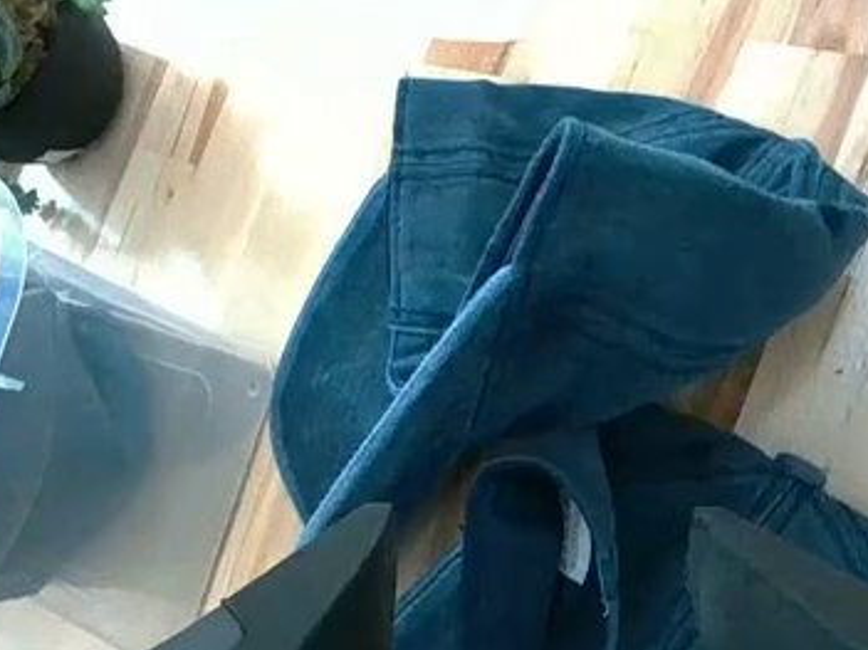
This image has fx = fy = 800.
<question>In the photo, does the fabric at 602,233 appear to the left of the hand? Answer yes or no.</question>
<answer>No.</answer>
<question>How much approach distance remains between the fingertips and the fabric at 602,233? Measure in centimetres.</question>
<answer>8.8</answer>
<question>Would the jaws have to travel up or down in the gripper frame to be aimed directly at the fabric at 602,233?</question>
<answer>up</answer>
